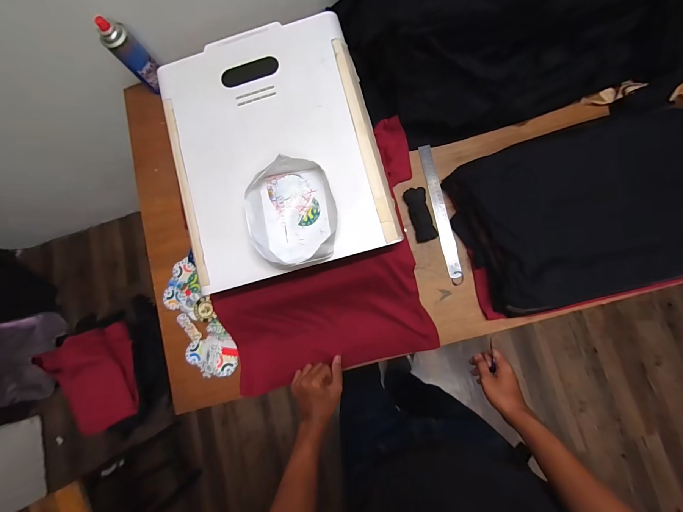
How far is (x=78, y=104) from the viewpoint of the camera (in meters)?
1.48

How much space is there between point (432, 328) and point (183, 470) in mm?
1467

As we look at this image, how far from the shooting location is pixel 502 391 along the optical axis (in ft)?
1.79

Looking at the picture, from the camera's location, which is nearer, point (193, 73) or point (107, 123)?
point (193, 73)

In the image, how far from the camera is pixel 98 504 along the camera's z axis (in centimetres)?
115.1

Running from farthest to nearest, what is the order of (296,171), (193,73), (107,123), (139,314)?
(107,123) → (139,314) → (193,73) → (296,171)

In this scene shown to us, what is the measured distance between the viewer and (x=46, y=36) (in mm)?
1311

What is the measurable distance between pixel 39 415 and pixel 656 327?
3051mm

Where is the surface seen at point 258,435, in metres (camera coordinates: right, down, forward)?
(-0.408, 0.882, 1.474)

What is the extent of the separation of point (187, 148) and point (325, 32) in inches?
14.54

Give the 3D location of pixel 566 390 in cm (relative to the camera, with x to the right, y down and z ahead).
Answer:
(101.1, 60.6, 135.1)

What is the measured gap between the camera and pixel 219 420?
147.2 centimetres

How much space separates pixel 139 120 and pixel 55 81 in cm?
103.9

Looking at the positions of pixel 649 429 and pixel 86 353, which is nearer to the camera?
pixel 86 353

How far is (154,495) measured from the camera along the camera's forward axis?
137.8 cm

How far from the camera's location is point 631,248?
58.3cm

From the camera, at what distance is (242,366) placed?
2.271 feet

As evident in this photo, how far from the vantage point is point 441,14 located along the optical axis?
0.52 metres

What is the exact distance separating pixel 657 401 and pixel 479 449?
1430mm

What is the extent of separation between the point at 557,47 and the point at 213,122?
0.70 metres

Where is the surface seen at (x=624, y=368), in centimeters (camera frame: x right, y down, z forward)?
(125.8, 49.9, 133.5)

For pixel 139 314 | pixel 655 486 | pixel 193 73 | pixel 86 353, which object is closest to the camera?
pixel 193 73

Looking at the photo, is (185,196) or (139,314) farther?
(139,314)
